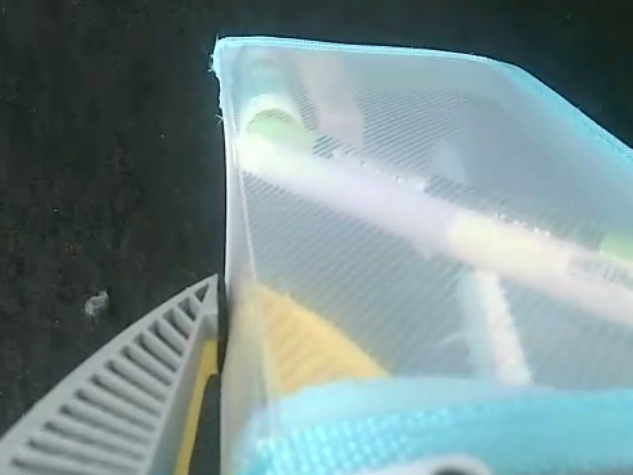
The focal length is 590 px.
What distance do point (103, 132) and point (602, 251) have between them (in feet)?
0.733

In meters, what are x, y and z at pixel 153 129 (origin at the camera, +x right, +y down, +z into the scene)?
(-0.080, -0.053, 0.287)

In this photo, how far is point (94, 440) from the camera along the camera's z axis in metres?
0.086

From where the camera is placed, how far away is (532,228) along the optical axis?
204mm

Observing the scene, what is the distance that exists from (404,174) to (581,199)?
2.42 inches

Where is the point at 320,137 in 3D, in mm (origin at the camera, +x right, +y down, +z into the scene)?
(2, -39, 229)

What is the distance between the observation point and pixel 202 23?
284 millimetres

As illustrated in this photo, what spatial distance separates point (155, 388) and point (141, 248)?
0.665 ft

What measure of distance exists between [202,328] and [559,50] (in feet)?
0.787

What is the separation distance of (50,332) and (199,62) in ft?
0.495

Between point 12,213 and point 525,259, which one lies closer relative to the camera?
point 525,259

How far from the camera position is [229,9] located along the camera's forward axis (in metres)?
0.283

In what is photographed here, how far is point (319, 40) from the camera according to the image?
11.08 inches

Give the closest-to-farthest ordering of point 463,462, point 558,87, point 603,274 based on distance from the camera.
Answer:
point 463,462 → point 603,274 → point 558,87

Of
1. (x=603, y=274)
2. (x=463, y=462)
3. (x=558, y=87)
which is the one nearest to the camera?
(x=463, y=462)

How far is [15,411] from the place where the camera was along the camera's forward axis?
11.53 inches

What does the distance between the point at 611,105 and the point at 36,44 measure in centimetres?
27.8

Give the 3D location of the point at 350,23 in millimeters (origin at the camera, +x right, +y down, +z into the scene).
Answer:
(16, -102, 281)

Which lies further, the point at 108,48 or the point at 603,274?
the point at 108,48

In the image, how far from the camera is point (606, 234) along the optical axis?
0.661 ft

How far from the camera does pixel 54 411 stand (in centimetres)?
9.0

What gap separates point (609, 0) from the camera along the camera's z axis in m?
0.280

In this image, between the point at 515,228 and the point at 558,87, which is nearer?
the point at 515,228
